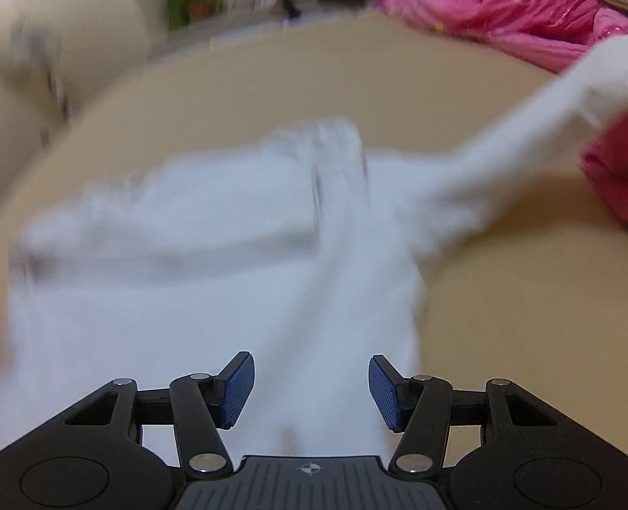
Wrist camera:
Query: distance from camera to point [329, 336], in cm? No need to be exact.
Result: Around 23cm.
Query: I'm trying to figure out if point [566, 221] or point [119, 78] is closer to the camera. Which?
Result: Point [566, 221].
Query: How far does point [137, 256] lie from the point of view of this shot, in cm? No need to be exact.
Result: Around 33cm.
